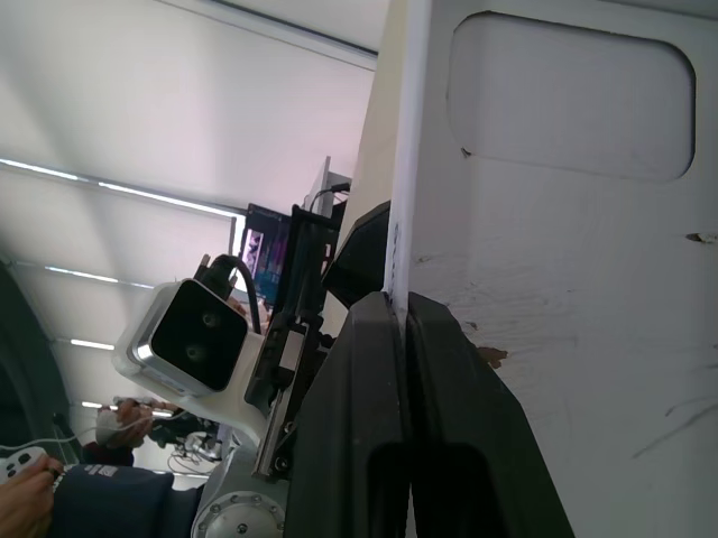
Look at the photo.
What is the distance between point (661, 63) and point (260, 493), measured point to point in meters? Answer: It's about 0.243 metres.
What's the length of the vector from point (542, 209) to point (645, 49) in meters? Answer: ~0.059 metres
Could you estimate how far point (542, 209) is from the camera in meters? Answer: 0.116 metres.
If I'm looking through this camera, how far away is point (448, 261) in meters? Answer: It's about 0.112 metres away.
